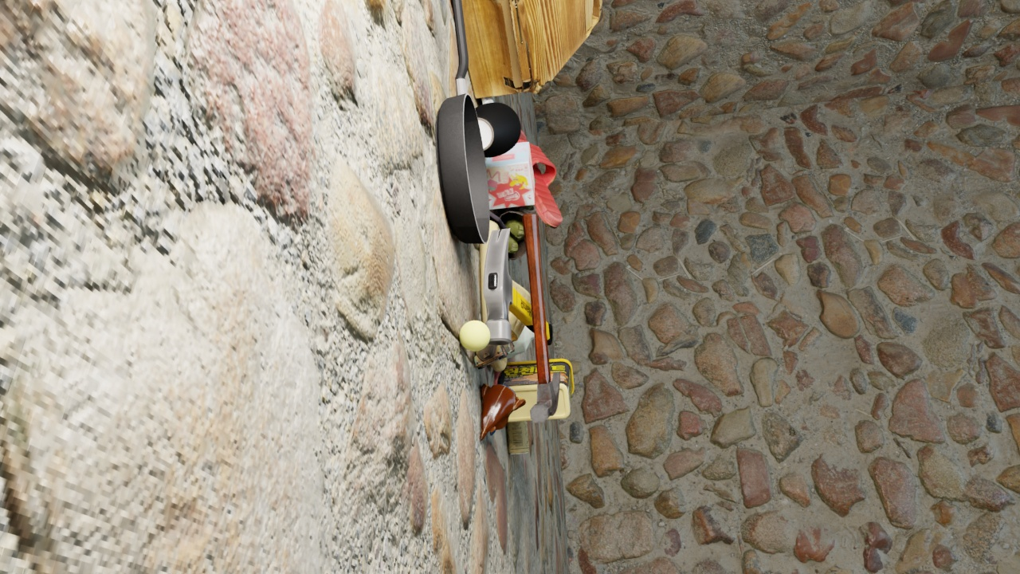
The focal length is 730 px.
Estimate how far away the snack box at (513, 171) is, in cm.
135.5
